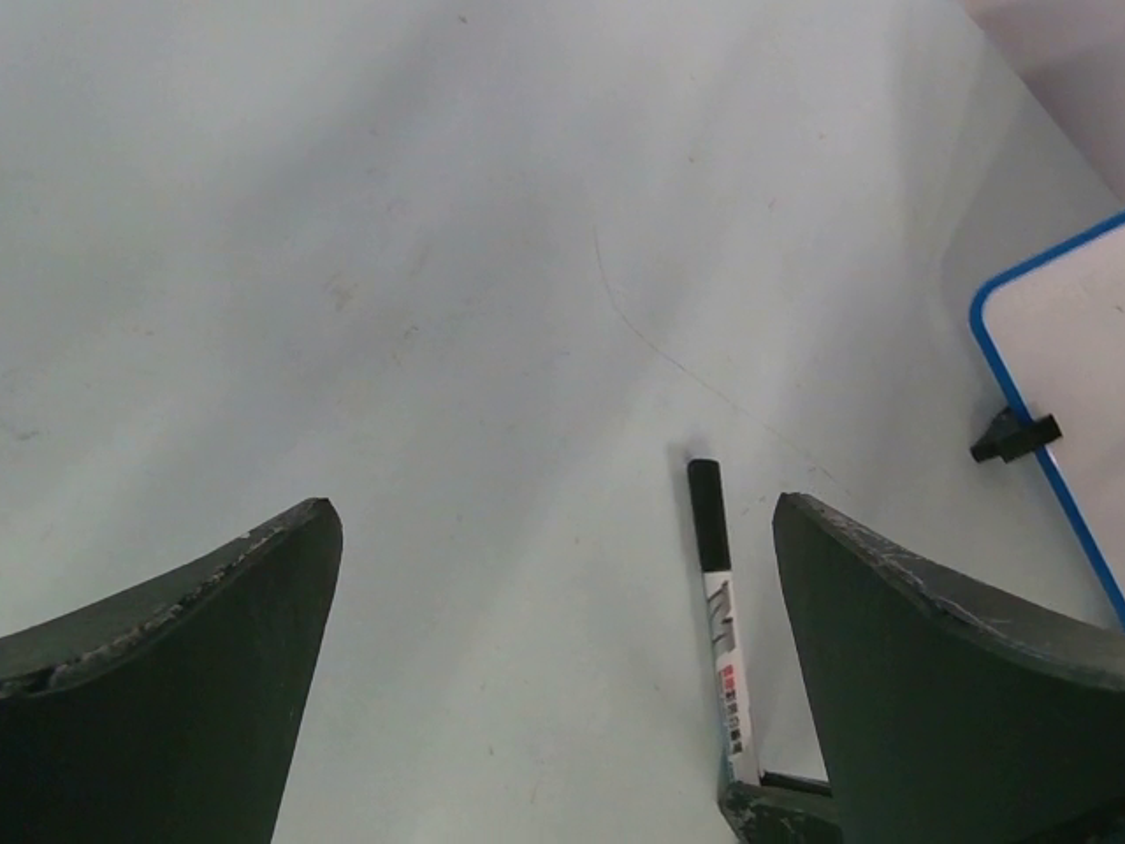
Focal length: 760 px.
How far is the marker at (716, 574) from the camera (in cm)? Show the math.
True size ≈ 11.5 cm
Edges: (701, 460), (743, 781)
Size in the image = √((743 - 701)² + (781 - 460)²) = 324 px
Depth = focal length · true size / size in the image = 760 · 11.5 / 324 = 27.0 cm
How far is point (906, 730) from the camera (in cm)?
9.4
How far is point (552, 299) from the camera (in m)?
0.275
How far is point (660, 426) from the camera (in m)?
0.286
